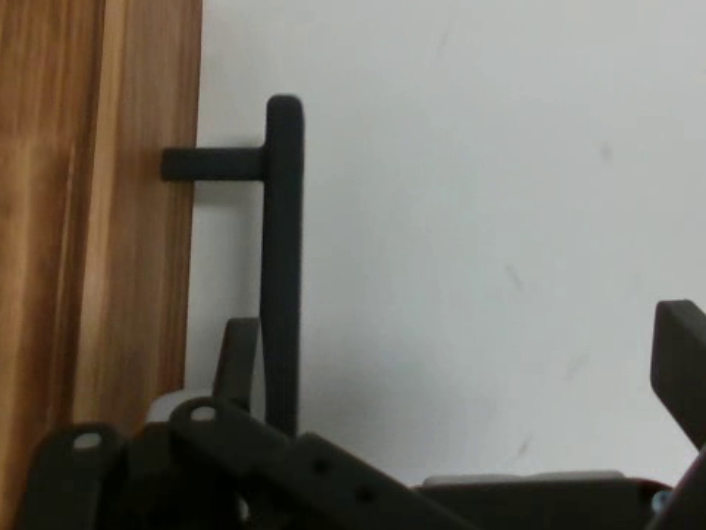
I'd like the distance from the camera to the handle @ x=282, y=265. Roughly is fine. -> About 32 cm.
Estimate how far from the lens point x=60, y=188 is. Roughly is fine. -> About 27 cm.
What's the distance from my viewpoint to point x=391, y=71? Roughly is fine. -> About 41 cm.
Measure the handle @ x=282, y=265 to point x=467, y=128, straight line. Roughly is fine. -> About 12 cm.
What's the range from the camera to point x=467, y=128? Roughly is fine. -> About 40 cm.
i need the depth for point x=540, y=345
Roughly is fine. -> About 38 cm.
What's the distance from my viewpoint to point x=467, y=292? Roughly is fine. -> About 38 cm.
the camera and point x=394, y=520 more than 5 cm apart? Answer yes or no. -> Yes.
